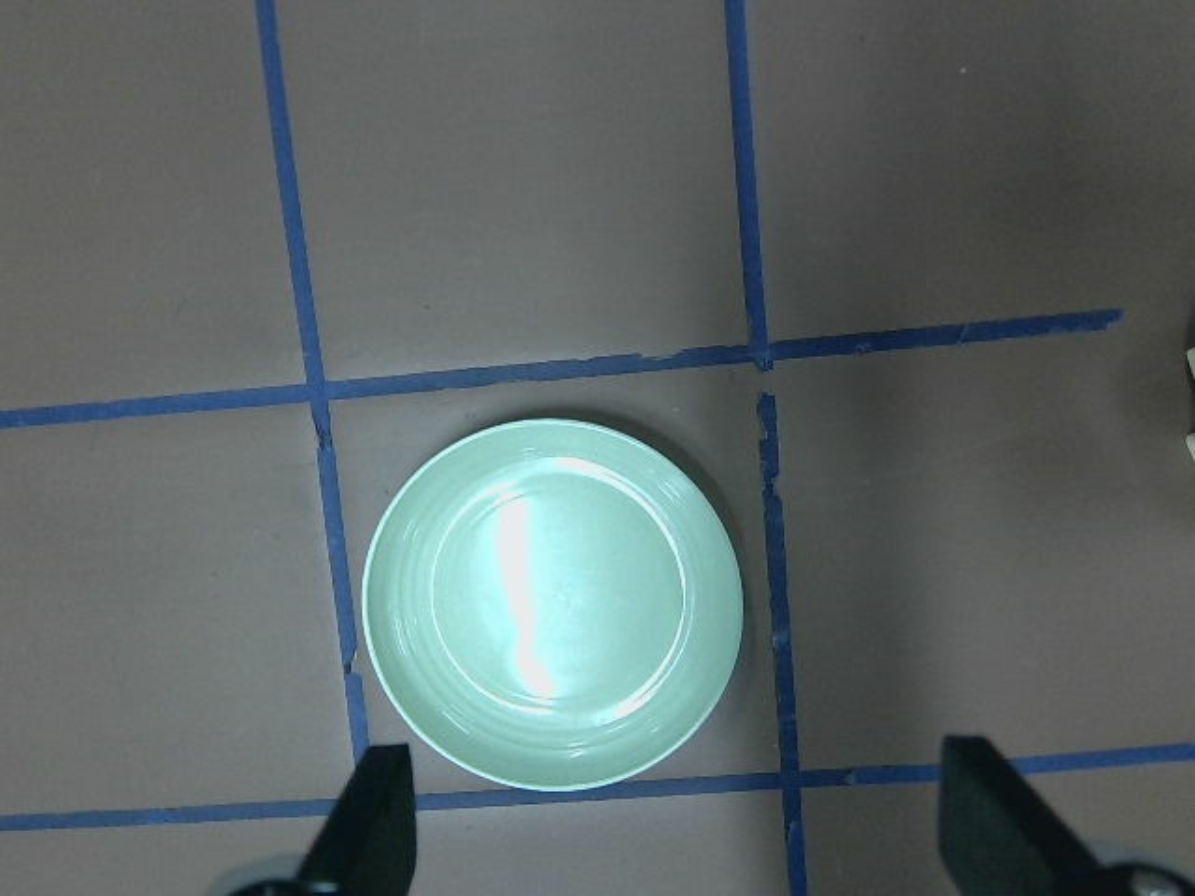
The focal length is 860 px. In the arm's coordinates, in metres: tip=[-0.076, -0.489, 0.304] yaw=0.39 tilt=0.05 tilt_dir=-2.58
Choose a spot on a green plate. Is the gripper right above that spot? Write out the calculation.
Green plate: at (553, 600)
Going straight down, the gripper lands at: (656, 490)
Error right in the picture ≈ -0.057 m
Error up in the picture ≈ -0.063 m
Picture right, in the arm's axes = (cos(yaw), sin(yaw)) = (cos(0.39), sin(0.39)) = (0.925, 0.380)
Picture up, in the arm's axes = (-sin(yaw), cos(yaw)) = (-0.380, 0.925)
Move = error right · picture right + error up · picture up = -0.057 · (0.925, 0.380) + (-0.063) · (-0.380, 0.925) = (-0.029, -0.080) m
Goal = tip + move = (-0.076, -0.489) + (-0.029, -0.080) = (-0.105, -0.569) m
Distance to move = √((-0.029)² + (-0.080)²) = 0.085 m
Lined up (within 0.02 m)? 0.085 ≥ 0.02, so no
